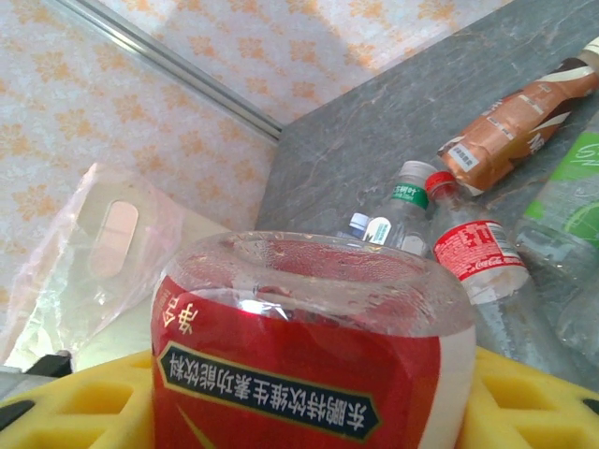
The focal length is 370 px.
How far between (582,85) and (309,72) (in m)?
0.44

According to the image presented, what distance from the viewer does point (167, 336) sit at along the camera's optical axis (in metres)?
0.06

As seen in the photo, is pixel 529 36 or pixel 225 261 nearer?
pixel 225 261

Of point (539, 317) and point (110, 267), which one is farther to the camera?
point (110, 267)

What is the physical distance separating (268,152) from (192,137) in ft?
0.58

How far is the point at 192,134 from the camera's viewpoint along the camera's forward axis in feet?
2.36

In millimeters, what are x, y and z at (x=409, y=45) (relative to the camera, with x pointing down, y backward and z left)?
(-264, -544, -159)

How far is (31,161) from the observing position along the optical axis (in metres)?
0.55

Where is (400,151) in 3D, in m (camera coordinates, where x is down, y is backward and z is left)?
(-0.093, -0.484, -0.128)

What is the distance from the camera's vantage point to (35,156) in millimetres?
552

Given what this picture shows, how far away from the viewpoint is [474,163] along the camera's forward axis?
0.32 metres

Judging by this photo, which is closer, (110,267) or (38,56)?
(110,267)

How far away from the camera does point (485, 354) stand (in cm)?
8.0

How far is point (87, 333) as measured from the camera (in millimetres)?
360

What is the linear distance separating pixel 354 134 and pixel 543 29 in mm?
269

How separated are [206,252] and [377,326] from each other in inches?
1.63

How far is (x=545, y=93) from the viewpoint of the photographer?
1.009 ft

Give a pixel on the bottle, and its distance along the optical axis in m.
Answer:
(299, 346), 0.055 m
